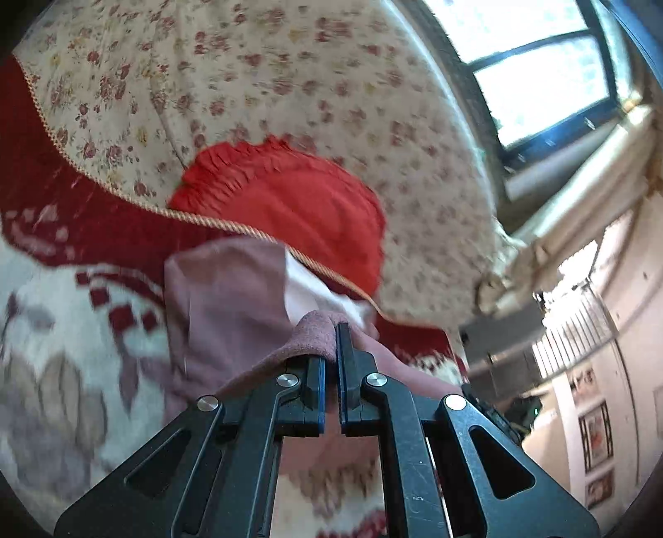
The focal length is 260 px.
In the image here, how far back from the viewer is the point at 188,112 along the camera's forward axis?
28.8cm

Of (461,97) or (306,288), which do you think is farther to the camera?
(461,97)

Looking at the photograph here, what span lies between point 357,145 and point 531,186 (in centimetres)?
106.5

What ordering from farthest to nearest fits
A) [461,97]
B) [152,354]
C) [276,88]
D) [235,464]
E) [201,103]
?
1. [461,97]
2. [276,88]
3. [201,103]
4. [152,354]
5. [235,464]

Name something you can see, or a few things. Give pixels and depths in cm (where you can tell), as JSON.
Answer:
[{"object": "dusty-pink garment", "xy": [224, 298], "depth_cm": 26.1}, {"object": "red frilled cushion", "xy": [298, 211], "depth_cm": 34.4}, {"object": "window", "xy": [539, 62]}]

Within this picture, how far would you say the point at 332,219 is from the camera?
37.7cm

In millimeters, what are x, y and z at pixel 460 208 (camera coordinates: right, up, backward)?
(359, 171, -615)

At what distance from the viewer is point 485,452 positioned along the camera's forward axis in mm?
50

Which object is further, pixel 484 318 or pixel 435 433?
pixel 484 318

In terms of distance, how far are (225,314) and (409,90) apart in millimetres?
520

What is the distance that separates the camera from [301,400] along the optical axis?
0.076 m

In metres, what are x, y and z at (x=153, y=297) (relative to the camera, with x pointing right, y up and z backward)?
(-0.179, -0.027, -0.217)

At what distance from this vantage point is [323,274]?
36.7cm

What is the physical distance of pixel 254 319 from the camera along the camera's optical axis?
11.00 inches

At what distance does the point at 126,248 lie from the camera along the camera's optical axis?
212mm

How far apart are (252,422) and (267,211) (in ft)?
0.963

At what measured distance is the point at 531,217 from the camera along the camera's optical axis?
1.016m

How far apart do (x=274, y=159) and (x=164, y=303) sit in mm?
235
